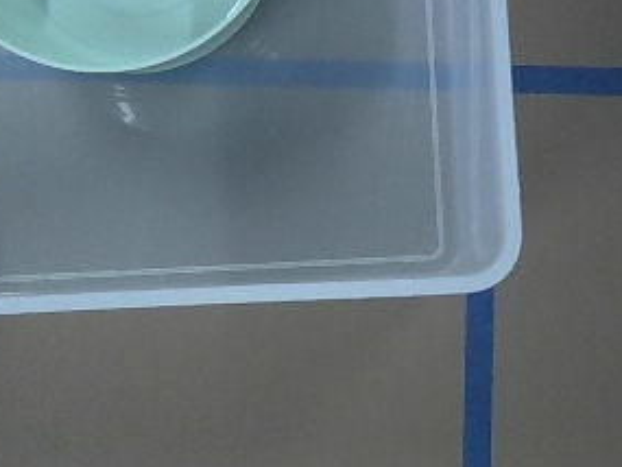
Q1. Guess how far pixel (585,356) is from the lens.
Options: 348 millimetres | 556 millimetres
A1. 348 millimetres

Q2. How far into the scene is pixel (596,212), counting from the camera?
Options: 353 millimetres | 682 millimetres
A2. 353 millimetres

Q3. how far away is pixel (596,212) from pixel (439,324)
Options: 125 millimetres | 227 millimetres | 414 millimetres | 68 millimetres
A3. 68 millimetres

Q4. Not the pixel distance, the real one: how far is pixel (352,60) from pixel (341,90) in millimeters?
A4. 12 millimetres

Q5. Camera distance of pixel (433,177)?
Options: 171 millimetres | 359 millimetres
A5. 359 millimetres

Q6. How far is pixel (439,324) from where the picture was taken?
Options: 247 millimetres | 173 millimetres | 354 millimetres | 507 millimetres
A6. 354 millimetres

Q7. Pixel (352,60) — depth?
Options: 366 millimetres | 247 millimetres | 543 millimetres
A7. 366 millimetres

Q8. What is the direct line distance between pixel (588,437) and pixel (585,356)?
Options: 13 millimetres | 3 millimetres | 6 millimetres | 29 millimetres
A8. 29 millimetres

